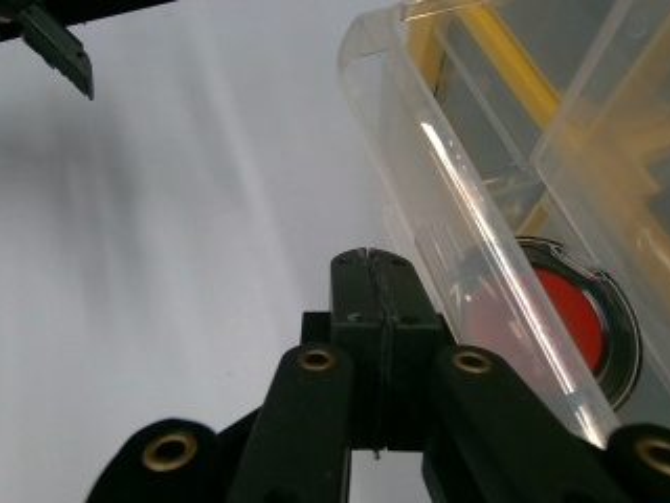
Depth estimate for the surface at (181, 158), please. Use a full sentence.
Relative to the camera, the surface at (181, 158) sits at a depth of 33.5 centimetres.

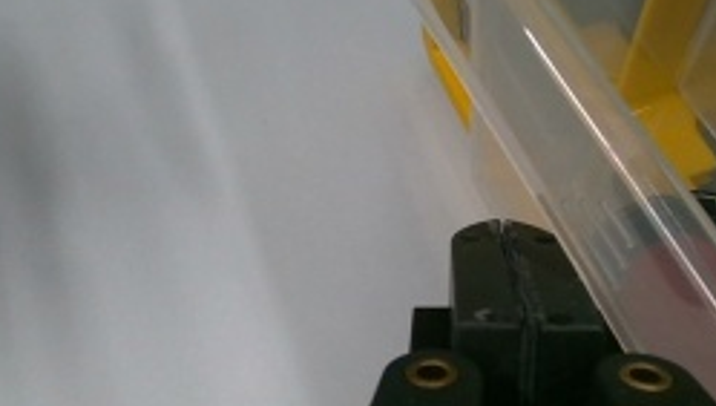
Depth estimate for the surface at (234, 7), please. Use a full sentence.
Relative to the camera, the surface at (234, 7) sits at a depth of 38.2 centimetres.

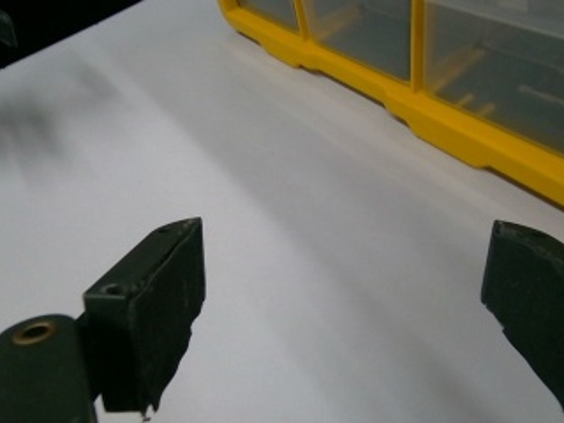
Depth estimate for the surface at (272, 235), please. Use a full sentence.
Relative to the camera, the surface at (272, 235) sits at a depth of 23.8 centimetres.

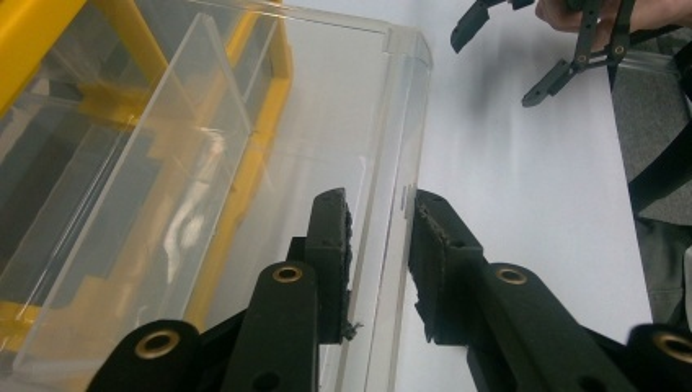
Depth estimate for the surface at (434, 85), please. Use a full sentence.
Relative to the camera, the surface at (434, 85) sits at a depth of 37.0 centimetres.

